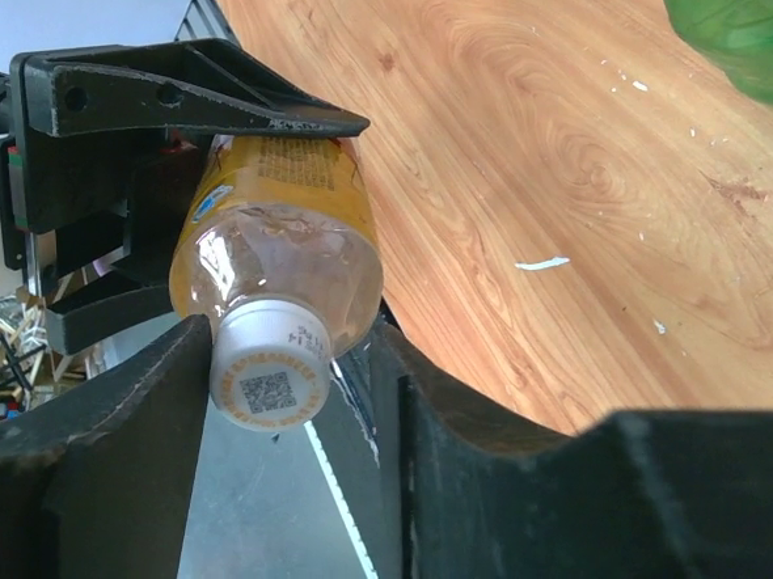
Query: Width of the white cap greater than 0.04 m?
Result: nope
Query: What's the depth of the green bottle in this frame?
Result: 0.162 m
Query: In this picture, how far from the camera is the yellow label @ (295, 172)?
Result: 0.186 m
